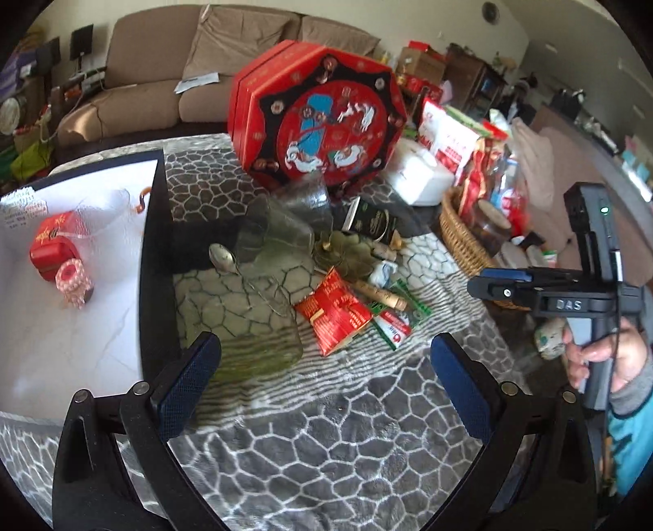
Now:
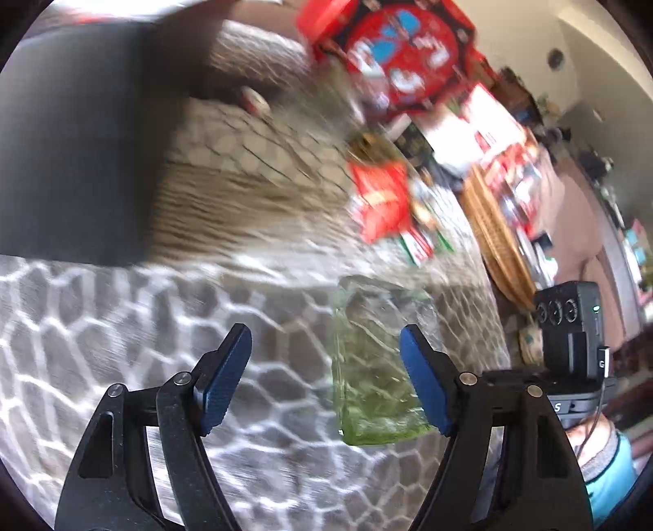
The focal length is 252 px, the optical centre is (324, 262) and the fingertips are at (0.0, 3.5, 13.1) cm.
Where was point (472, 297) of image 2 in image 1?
[465, 339]
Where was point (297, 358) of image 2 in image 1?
[307, 454]
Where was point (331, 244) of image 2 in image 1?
[313, 370]
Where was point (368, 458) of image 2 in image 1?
[374, 502]
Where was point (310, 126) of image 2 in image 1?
[276, 256]
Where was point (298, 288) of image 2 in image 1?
[296, 410]
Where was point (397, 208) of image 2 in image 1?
[361, 308]
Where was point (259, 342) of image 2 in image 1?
[279, 453]
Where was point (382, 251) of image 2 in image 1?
[359, 352]
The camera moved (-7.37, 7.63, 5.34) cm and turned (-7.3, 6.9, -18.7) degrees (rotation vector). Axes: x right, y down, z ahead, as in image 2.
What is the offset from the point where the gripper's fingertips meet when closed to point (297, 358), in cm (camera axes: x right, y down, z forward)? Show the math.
In image 1: (307, 454)
Lens distortion: too large to triangulate
Depth ≈ 13.8 cm
Right of the camera ≈ -1.6 cm
Down from the camera ≈ 5.5 cm
From the fingertips = (right, down, depth) - fingertips = (-1.6, 5.5, 13.8) - (0.0, 3.5, 13.1) = (-1.6, 2.0, 0.7) cm
Between the fingers? no
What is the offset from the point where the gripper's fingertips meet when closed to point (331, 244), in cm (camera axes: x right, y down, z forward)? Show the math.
In image 1: (313, 370)
Lens distortion: too large to triangulate
Depth ≈ 19.1 cm
Right of the camera = (x - centre x) * depth / focal length = (331 - 324) * 19.1 / 252 = 0.5 cm
Down from the camera = (y - centre y) * depth / focal length = (244 - 262) * 19.1 / 252 = -1.4 cm
From the fingertips = (right, down, depth) - fingertips = (0.5, -1.4, 19.1) - (0.0, 3.5, 13.1) = (0.5, -4.9, 6.0) cm
Between the fingers? no
